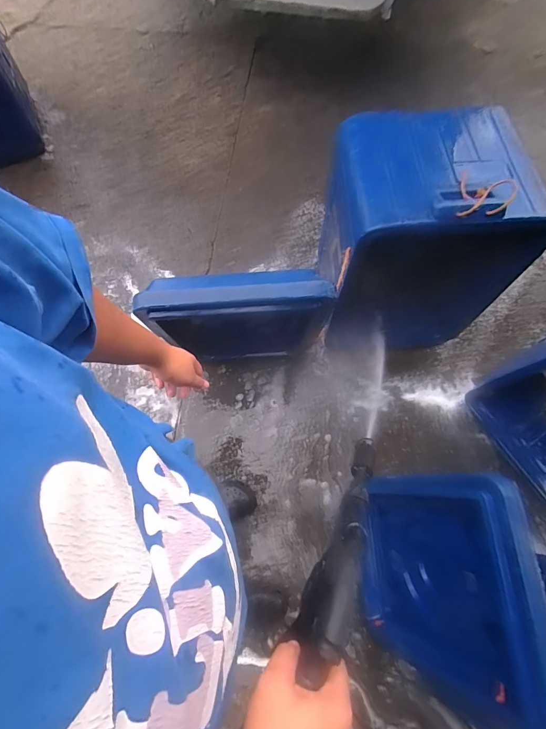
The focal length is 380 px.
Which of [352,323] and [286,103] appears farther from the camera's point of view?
[286,103]

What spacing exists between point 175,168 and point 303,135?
1.986 ft

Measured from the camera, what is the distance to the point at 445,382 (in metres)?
1.47

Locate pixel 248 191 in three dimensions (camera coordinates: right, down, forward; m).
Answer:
(-0.112, -0.754, 1.675)

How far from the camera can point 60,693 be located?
155mm

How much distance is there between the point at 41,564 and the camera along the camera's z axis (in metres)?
0.15

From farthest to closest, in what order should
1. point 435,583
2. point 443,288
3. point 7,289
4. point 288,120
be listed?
point 288,120 → point 443,288 → point 435,583 → point 7,289

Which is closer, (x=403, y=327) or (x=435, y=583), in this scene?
(x=435, y=583)

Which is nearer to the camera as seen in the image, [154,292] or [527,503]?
[154,292]

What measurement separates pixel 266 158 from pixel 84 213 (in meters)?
0.88

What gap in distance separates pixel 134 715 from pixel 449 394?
1.45 meters

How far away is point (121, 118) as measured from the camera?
165.1 cm

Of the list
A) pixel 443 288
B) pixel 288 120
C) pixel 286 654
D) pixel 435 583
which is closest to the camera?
pixel 286 654

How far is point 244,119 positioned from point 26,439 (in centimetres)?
189.6

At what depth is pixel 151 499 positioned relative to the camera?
0.924 ft

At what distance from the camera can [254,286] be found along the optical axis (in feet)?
2.73

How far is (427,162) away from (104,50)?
146.4 centimetres

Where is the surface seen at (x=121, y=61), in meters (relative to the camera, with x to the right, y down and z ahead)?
(-0.639, -1.271, 1.589)

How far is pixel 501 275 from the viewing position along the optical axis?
3.657 ft

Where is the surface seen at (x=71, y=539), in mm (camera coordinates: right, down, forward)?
(-94, 82, 169)

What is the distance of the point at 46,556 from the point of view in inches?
5.98

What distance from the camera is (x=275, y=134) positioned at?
1.72 metres

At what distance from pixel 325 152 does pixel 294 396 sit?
1.08 m
